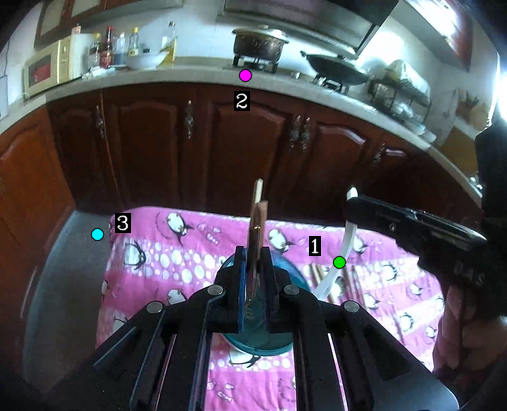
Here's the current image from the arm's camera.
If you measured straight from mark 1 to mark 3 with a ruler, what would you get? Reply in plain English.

The vector from mark 1 to mark 3 has a length of 116.9 cm.

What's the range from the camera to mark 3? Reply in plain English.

The camera's distance to mark 3 comes out to 84.4 cm.

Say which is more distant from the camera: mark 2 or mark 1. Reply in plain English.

From the camera's viewpoint, the farther of mark 2 and mark 1 is mark 2.

